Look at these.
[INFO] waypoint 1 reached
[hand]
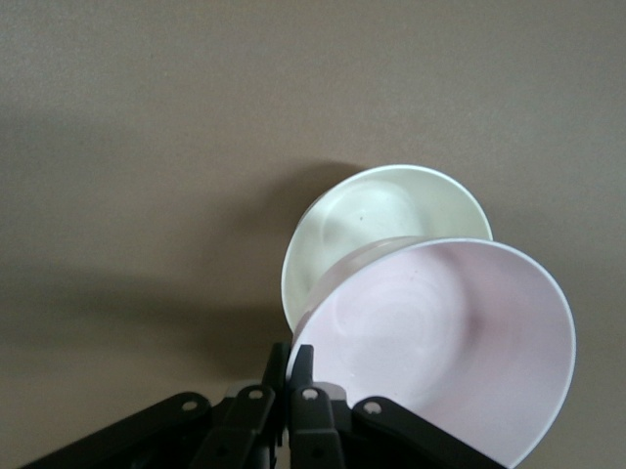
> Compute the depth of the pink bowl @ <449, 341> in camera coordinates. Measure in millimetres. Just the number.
181
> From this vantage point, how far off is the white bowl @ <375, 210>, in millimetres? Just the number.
218
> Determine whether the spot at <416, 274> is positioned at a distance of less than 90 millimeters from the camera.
no
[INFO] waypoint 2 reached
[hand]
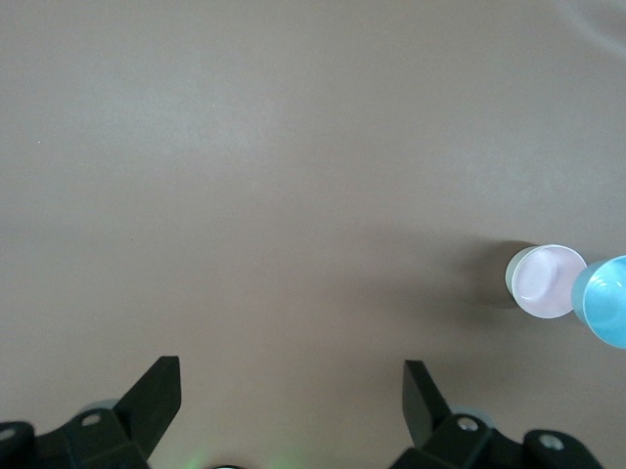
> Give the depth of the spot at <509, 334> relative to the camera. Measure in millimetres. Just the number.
659
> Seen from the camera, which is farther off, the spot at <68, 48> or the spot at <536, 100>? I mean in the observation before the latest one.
spot at <536, 100>
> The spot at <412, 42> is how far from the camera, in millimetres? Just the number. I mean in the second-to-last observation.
211
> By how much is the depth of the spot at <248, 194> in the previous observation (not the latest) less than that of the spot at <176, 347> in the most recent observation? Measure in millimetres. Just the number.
446
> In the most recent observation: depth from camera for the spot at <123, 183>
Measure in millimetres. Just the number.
614
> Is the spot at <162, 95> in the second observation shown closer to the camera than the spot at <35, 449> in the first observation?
no
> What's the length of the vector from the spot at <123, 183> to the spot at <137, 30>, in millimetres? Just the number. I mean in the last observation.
236
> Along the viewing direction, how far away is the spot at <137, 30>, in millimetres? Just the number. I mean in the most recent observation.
577
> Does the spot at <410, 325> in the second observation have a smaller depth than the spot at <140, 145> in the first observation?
no
